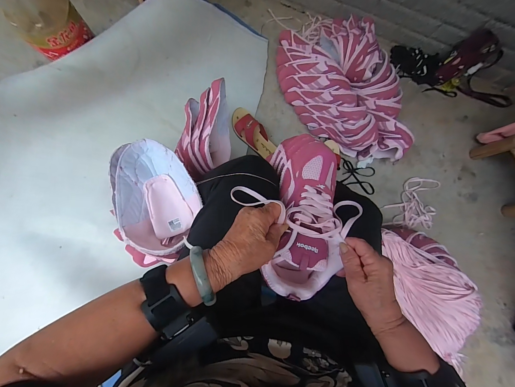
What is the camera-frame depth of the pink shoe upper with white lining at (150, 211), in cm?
45.6
